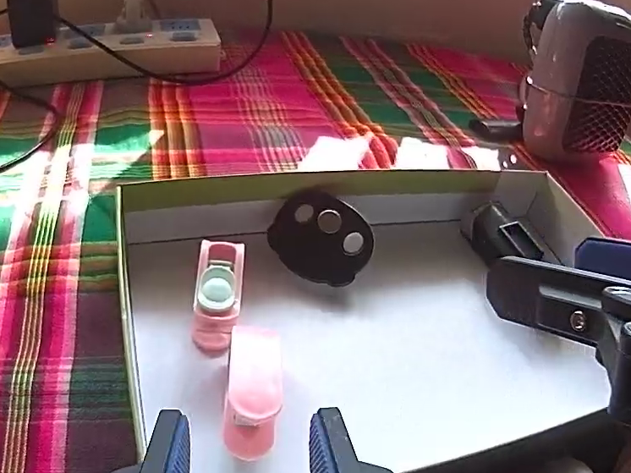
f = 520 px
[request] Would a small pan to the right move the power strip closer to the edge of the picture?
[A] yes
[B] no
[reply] [A] yes
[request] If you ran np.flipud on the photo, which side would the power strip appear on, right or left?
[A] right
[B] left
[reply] [B] left
